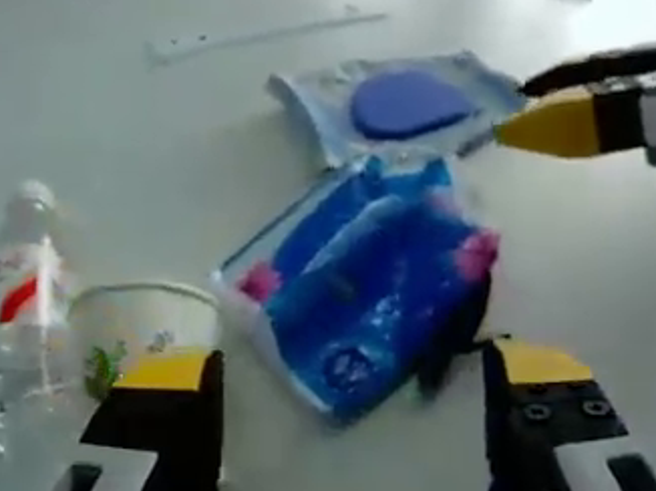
What's the 3D distance the point at (190, 5) to the point at (117, 449)? [inches] Round it. Spell it out.
twenty-two inches

Is the point at (415, 250) at less than 20 inches from the camera?
yes

Pick the farther one: the point at (572, 29) or the point at (248, 109).
the point at (572, 29)

The point at (117, 449) — depth? [inches] Round it. Spell it out.
three inches

Is the point at (302, 369) at a shallower depth than the point at (190, 5)?
yes

Can you estimate how far the point at (572, 29) is from the point at (17, 65)? [inches] Round it. Spell it out.
thirty-one inches

